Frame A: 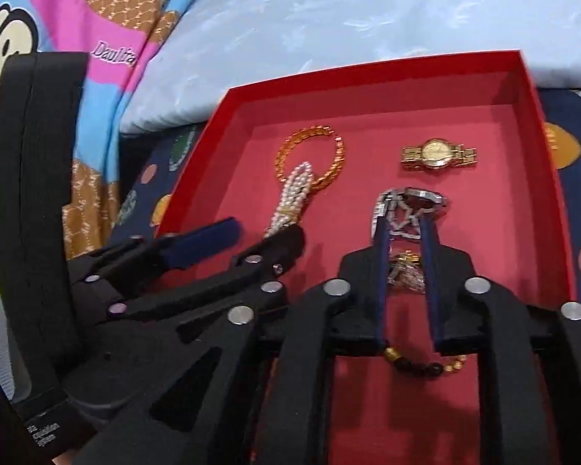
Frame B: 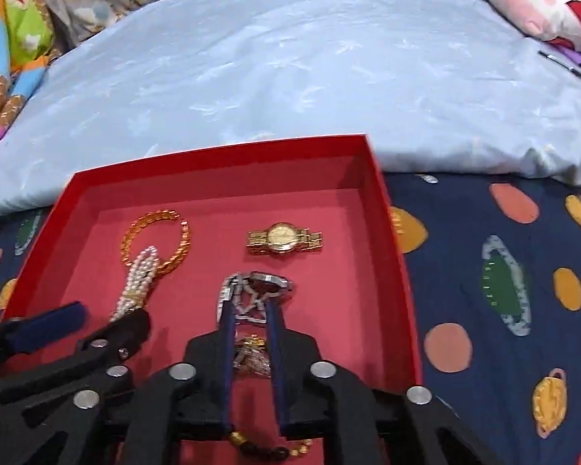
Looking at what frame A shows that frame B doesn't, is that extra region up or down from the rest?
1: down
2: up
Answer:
1
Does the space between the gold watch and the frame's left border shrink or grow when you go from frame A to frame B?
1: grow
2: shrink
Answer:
2
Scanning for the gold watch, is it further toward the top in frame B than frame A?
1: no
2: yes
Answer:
1
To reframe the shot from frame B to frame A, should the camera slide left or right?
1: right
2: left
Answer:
2
